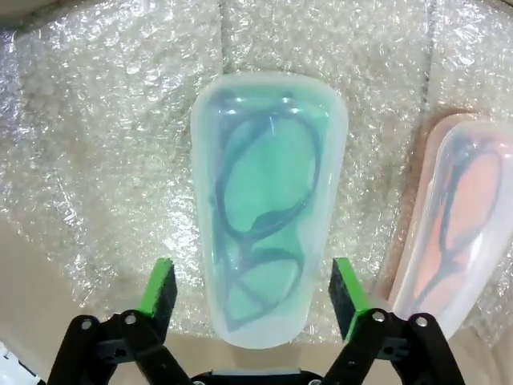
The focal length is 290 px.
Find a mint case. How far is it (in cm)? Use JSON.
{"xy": [268, 208], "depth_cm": 14.0}
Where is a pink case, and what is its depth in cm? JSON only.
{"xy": [453, 217], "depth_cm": 12.3}
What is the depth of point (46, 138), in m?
0.138
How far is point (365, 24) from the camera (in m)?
0.102
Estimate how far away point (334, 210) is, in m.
0.151
